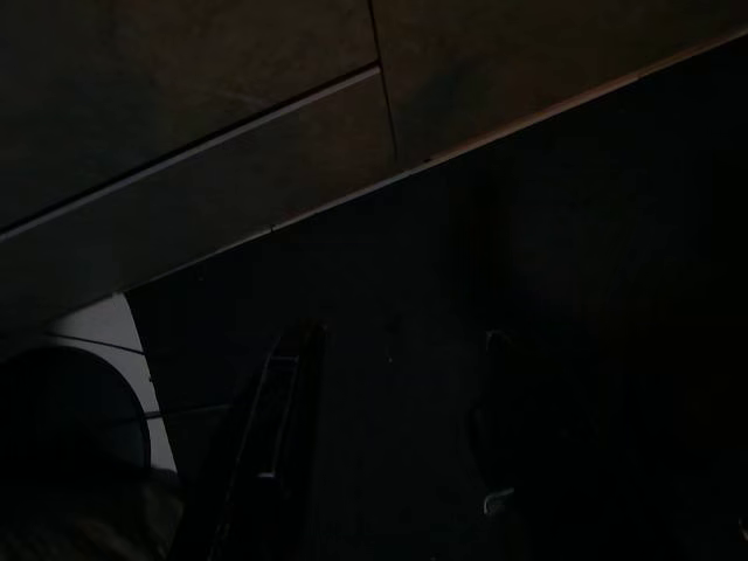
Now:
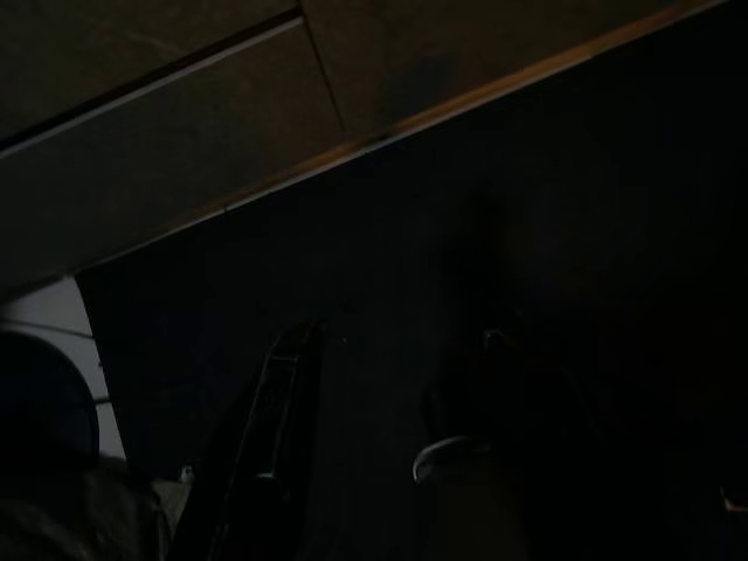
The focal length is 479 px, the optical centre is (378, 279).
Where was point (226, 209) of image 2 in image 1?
[272, 229]
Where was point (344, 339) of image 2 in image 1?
[389, 358]
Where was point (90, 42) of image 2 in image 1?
[188, 102]
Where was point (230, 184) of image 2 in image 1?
[284, 209]
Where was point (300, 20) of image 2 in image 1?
[377, 70]
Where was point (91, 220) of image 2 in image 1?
[153, 247]
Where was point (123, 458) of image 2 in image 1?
[174, 471]
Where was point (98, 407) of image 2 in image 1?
[149, 421]
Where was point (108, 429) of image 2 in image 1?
[159, 443]
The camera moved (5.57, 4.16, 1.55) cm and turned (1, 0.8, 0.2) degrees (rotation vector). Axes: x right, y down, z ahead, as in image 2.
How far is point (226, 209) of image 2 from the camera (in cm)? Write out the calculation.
Match in image 1: (272, 229)
Lens distortion: small
With the camera's turn undone = (272, 229) rotated by (-1, -0.8, -0.2) degrees = (265, 238)
Parallax in x = 265 − 226 = 39 px
Pixels from centre = 265 − 378 = -113 px
Depth = (focal length × move right − pixels from centre × move ahead) / parallax = (479 × 5.57 − (-113) × 1.55) / 39 = (2668.03 − (-175.15)) / 39 = 2843.18 / 39 = 72.9 cm
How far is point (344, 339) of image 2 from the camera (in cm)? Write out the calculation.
Match in image 1: (389, 358)
Lens distortion: small
With the camera's turn undone = (389, 358) rotated by (-1, -0.8, -0.2) degrees = (383, 367)
Parallax in x = 383 − 344 = 39 px
Pixels from centre = 383 − 378 = 5 px
Depth = (focal length × move right − pixels from centre × move ahead) / parallax = (479 × 5.57 − 5 × 1.55) / 39 = (2668.03 − 7.75) / 39 = 2660.28 / 39 = 68.2 cm
